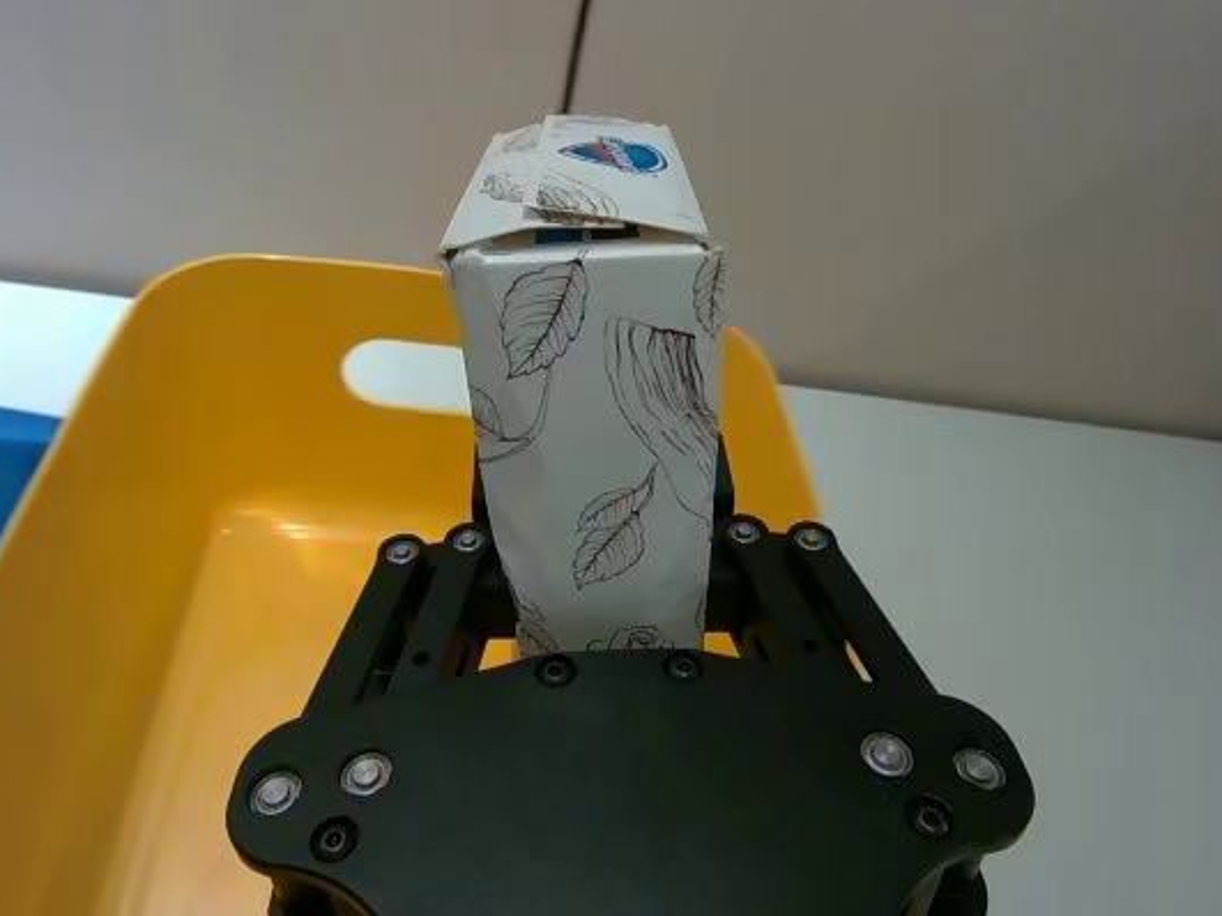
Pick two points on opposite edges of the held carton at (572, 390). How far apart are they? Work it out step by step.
Actual size ≈ 3.3 cm
Edge pixels: (473, 409), (715, 365)
Size in pixels = √((715 − 473)² + (409 − 365)²) = 246 px
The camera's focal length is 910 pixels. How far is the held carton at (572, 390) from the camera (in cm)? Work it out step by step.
Distance = focal length × actual size / size in pixels = 910 × 3.3 / 246 = 12.2 cm
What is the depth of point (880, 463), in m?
0.438
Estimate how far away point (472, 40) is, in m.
0.365
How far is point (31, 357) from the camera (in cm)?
38.4
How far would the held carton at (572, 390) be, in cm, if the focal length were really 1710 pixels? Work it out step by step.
Distance = focal length × actual size / size in pixels = 1710 × 3.3 / 246 = 22.9 cm
